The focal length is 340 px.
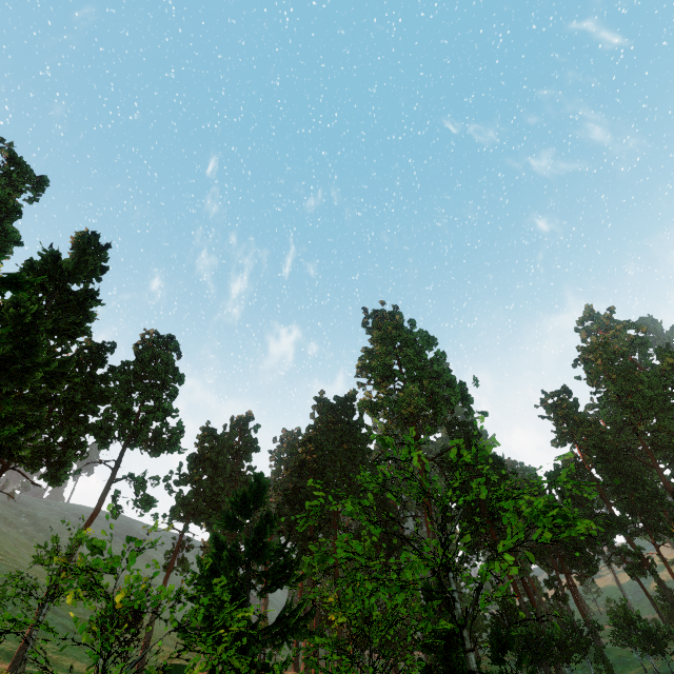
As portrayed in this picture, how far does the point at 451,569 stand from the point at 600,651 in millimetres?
42860

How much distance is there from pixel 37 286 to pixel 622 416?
267ft

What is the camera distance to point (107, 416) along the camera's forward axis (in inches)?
1326

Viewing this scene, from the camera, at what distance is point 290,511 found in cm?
3934

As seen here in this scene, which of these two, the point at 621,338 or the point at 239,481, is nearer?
the point at 239,481

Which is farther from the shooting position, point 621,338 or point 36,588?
point 621,338

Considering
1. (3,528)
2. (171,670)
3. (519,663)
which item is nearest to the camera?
(519,663)

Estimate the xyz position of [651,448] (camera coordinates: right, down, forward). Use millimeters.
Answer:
(49818, 17607, 53406)

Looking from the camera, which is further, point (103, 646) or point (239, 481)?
point (239, 481)

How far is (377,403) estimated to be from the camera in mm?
50812

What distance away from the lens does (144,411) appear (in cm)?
3500

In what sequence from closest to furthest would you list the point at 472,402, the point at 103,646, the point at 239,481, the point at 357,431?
the point at 103,646, the point at 239,481, the point at 472,402, the point at 357,431

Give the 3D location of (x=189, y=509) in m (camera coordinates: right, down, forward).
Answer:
(-16.73, 19.46, 38.09)

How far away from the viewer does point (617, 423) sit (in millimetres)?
57812

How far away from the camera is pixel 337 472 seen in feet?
182

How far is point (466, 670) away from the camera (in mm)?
19125

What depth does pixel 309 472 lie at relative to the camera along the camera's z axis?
4291 cm

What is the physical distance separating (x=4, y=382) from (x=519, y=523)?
106 ft

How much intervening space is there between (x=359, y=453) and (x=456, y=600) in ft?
129

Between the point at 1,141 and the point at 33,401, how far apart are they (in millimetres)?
29364

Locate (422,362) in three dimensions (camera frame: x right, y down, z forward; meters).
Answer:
(13.28, 3.99, 52.12)

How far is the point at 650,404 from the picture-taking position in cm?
5241

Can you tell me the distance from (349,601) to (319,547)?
123 feet
